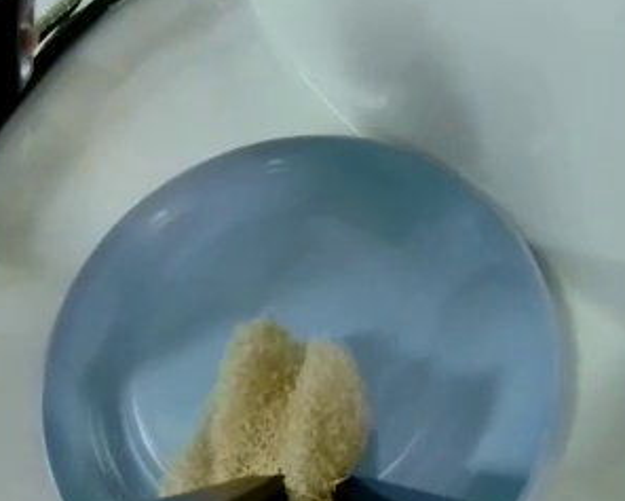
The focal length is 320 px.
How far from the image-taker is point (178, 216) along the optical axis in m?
0.200

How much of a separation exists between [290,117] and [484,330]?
0.188 meters

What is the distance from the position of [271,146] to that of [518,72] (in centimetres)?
14.4

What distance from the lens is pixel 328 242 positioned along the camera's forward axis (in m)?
0.190

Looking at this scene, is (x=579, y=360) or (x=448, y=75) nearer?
(x=579, y=360)

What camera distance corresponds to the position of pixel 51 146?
0.207 metres

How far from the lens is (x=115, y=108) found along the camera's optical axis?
0.722 ft

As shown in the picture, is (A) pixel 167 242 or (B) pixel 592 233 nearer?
(B) pixel 592 233

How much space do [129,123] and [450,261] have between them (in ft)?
0.796

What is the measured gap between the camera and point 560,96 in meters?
0.090

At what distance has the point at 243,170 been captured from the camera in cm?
20.5

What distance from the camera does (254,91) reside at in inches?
9.19

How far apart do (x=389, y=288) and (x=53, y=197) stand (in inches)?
9.90

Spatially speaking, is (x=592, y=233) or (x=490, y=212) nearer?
(x=592, y=233)

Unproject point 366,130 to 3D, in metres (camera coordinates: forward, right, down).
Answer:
(0.214, 0.036, -0.082)

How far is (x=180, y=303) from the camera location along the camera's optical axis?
18.4 cm

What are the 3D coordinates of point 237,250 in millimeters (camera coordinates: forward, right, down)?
(195, -46, -1)

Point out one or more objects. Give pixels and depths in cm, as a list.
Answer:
- blue plate (353, 282): 17.9 cm
